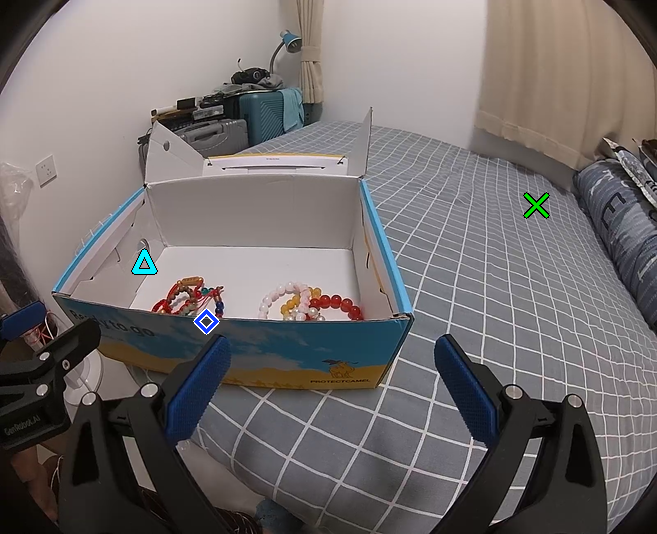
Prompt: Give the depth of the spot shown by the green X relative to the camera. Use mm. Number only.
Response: 706

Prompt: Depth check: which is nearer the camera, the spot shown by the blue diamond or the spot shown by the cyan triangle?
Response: spot shown by the blue diamond

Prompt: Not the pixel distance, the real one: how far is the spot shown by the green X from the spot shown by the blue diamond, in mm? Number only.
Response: 1042

